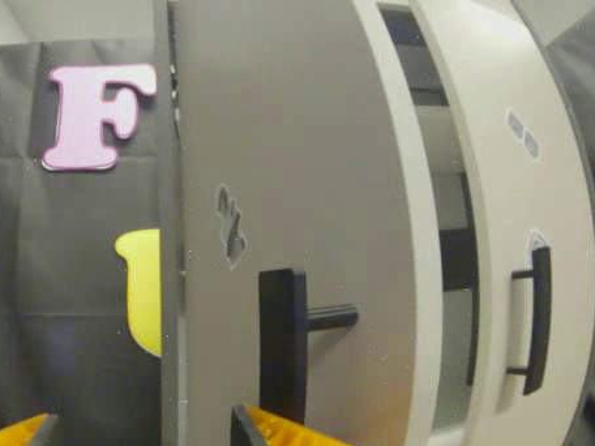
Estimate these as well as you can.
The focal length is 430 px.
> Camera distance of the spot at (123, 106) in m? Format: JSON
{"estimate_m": 0.916}
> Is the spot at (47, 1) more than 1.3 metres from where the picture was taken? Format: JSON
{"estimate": true}
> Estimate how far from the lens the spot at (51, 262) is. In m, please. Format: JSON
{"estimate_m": 0.761}
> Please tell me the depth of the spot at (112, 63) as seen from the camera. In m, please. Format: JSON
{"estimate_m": 0.978}
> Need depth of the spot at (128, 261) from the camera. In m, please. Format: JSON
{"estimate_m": 0.801}
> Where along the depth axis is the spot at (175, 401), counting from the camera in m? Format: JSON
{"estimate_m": 0.349}
